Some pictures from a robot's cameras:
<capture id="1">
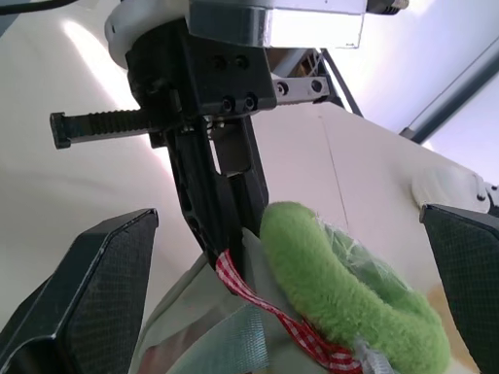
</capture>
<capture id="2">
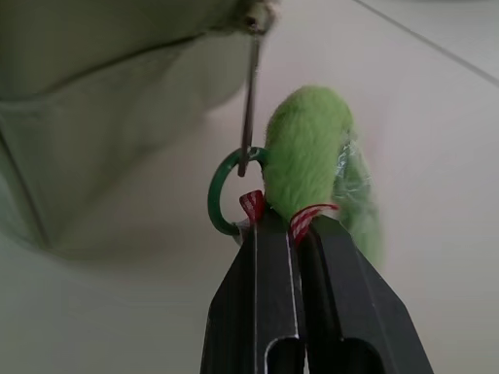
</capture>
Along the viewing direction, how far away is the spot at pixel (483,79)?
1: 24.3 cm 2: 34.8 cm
1
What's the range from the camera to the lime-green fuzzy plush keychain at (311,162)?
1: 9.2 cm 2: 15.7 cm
1
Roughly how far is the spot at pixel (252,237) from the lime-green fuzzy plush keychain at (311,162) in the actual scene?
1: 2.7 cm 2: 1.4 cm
1
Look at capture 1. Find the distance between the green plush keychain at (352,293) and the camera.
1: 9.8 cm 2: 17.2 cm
1
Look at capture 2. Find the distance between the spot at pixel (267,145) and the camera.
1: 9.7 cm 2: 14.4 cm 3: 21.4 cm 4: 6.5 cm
1
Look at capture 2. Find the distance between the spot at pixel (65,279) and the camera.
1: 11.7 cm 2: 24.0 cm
1
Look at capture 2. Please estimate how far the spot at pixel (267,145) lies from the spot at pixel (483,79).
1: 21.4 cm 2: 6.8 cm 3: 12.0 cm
1
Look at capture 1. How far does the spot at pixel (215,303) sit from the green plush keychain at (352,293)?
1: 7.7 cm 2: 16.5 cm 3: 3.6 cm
1
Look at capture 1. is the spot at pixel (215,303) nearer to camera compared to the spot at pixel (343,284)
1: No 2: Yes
1
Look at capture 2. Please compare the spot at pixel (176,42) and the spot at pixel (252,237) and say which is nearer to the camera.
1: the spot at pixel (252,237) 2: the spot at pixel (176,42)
1
